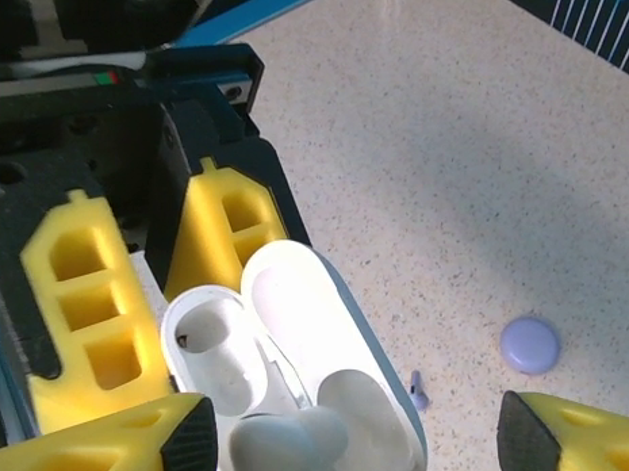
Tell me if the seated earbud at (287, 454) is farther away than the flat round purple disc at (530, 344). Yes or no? No
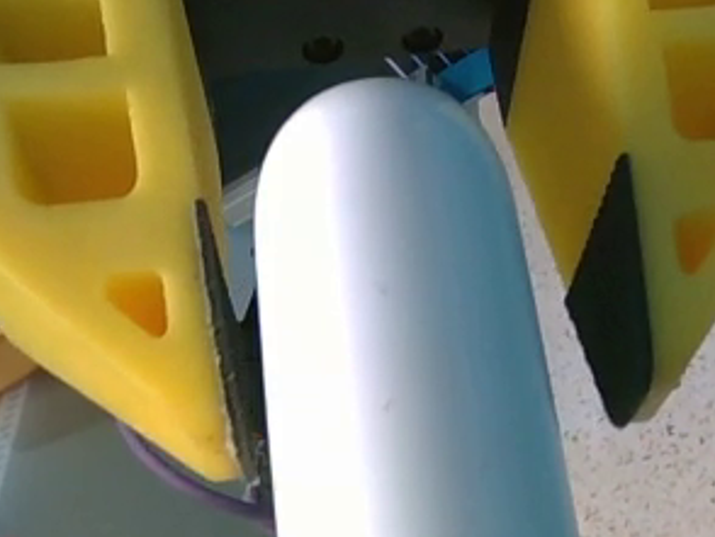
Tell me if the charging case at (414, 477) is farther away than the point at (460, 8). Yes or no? No
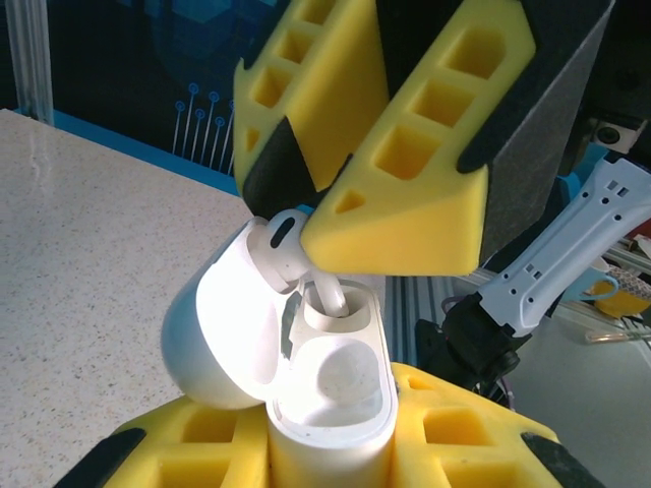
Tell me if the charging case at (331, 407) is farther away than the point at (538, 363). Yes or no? No
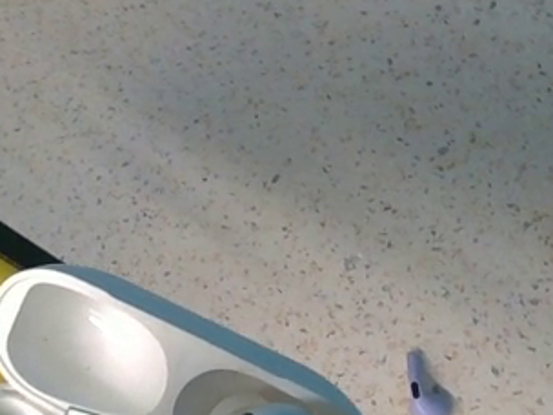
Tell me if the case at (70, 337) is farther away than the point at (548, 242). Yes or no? No
